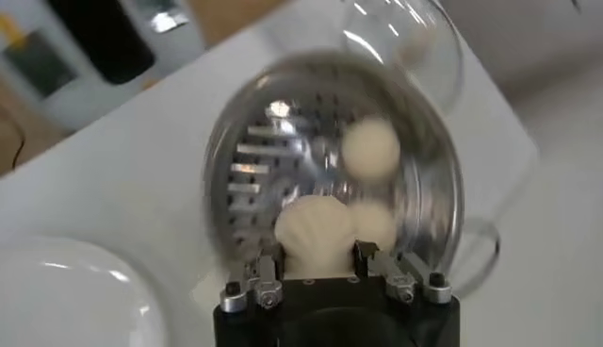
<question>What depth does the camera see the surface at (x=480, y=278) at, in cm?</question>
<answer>59.1 centimetres</answer>
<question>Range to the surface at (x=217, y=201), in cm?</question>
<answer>34.8 centimetres</answer>
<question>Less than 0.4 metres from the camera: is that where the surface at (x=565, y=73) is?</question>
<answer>No</answer>
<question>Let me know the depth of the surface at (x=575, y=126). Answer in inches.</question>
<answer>27.9 inches</answer>
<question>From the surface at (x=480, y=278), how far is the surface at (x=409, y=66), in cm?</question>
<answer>42.7 centimetres</answer>
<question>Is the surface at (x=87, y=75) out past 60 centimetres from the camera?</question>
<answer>Yes</answer>
